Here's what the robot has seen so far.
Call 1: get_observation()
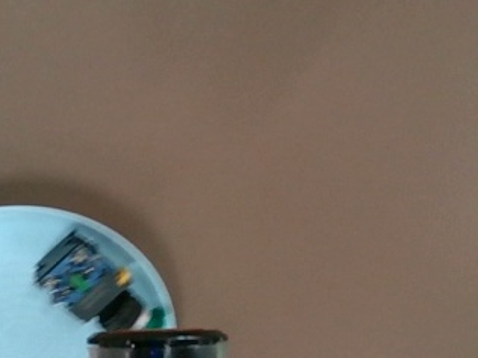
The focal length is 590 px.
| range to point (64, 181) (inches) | 13.1 |
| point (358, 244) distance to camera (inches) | 16.0 |
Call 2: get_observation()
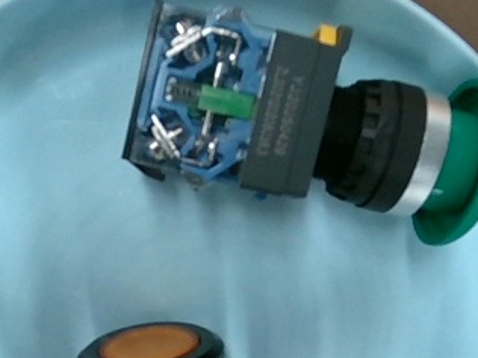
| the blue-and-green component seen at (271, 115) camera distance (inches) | 4.9 |
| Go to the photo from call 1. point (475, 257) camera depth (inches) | 17.4 |
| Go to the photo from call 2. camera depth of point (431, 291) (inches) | 6.4 |
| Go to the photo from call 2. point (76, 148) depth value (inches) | 5.7 |
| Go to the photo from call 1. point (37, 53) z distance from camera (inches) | 12.2 |
